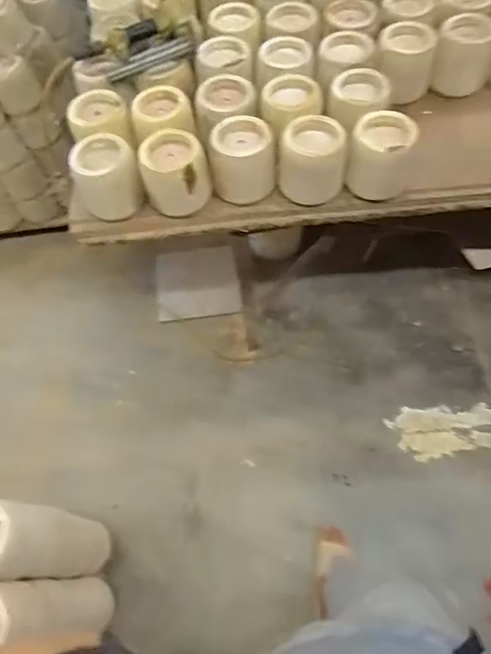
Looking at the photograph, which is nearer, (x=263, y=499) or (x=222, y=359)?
(x=263, y=499)

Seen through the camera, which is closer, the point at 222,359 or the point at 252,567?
the point at 252,567

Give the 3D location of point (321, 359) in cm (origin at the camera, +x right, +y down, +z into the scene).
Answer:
(23.9, 10.1, 148.9)

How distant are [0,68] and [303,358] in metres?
1.18

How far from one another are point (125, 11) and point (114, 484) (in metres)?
1.25

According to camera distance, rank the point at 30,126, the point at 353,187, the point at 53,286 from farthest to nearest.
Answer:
the point at 53,286
the point at 30,126
the point at 353,187

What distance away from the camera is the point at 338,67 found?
3.314 feet

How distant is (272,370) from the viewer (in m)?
1.47

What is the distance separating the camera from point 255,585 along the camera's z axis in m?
1.23

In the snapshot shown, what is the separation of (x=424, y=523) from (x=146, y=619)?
2.556ft

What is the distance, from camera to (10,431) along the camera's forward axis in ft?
4.99

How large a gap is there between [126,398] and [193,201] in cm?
79.3

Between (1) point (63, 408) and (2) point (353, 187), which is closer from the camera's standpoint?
(2) point (353, 187)

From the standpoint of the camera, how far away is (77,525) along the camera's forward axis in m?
1.00

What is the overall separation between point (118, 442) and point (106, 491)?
0.489 feet

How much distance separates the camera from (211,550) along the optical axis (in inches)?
50.96

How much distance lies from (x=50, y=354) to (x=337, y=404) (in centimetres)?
96.8

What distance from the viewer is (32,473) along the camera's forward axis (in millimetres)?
1465

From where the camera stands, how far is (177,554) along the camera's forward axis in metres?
1.30

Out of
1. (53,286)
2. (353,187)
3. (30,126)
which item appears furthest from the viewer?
(53,286)

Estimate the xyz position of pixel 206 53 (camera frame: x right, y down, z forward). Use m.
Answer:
(-0.083, -0.583, 1.008)

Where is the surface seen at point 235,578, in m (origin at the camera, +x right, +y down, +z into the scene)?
(-0.027, 0.668, 1.252)

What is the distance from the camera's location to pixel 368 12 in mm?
1054
